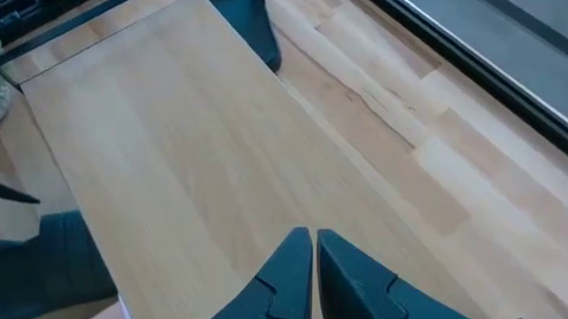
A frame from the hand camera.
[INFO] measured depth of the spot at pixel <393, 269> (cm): 26
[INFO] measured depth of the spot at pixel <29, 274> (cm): 40
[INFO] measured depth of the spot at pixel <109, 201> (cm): 30
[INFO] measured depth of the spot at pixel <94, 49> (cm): 38
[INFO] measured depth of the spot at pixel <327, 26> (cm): 58
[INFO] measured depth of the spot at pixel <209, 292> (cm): 26
